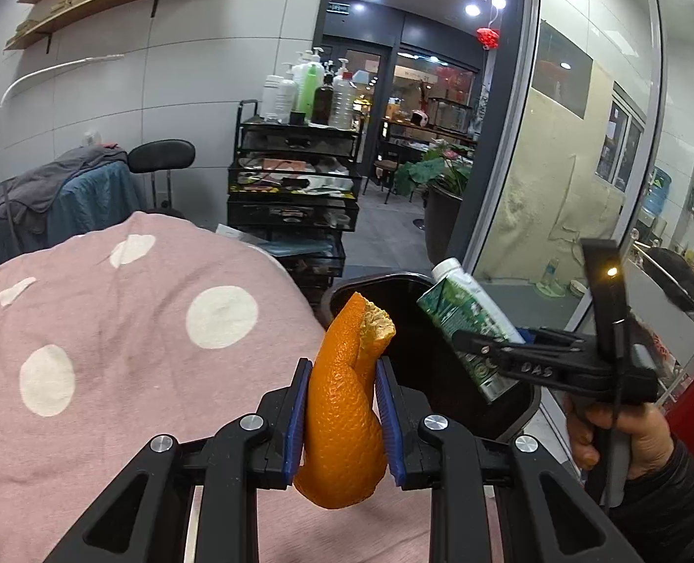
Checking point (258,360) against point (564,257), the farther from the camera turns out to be point (564,257).
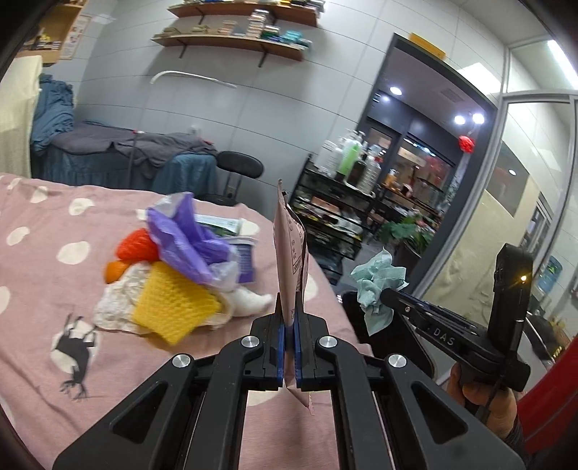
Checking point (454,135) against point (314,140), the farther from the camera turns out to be point (454,135).
